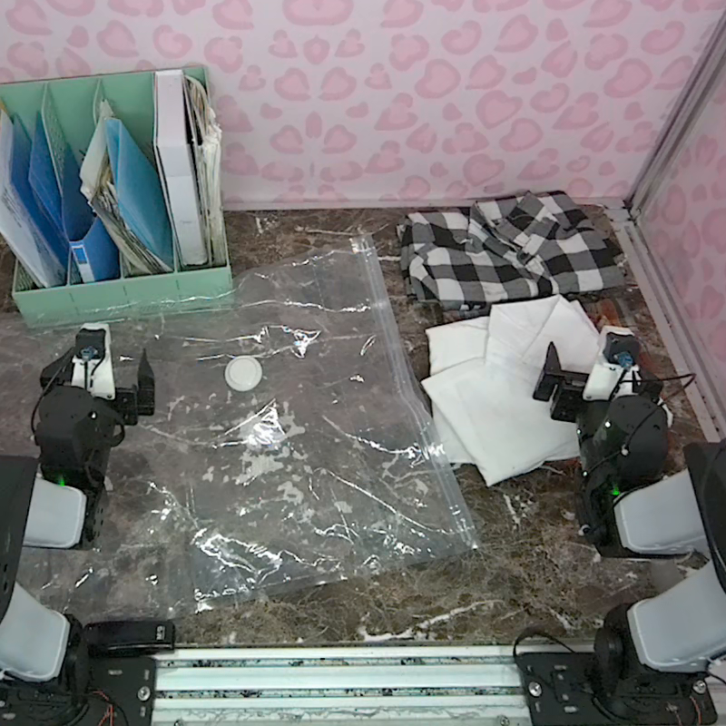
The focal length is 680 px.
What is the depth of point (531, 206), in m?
1.191
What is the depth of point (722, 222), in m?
1.056
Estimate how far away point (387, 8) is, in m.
0.997
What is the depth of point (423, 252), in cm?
111.8
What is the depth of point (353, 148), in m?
1.184
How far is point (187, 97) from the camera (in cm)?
101.8
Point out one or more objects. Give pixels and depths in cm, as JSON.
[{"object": "black white plaid shirt", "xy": [560, 238], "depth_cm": 114.3}, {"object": "white binder", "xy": [173, 131], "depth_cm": 96.5}]
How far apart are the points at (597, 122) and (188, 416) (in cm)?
82.6
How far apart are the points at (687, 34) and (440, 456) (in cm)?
73.2
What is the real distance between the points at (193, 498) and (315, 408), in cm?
20.9
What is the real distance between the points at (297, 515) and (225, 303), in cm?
33.6
